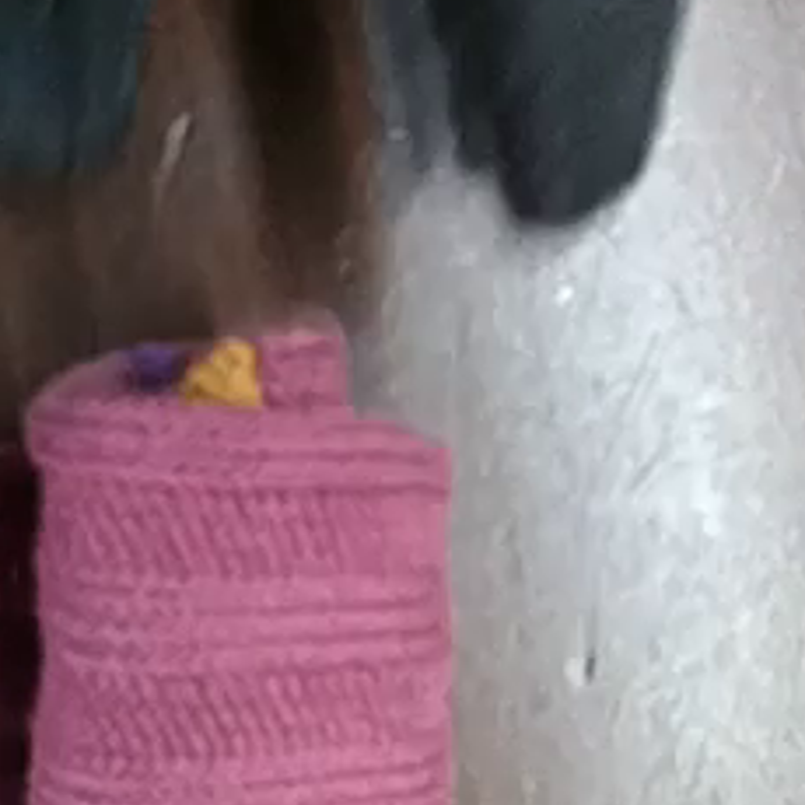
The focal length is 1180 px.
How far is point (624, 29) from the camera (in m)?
0.07
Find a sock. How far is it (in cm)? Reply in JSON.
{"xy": [243, 551], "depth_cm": 7.4}
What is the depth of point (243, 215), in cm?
10.6
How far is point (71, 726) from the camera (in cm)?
7.6
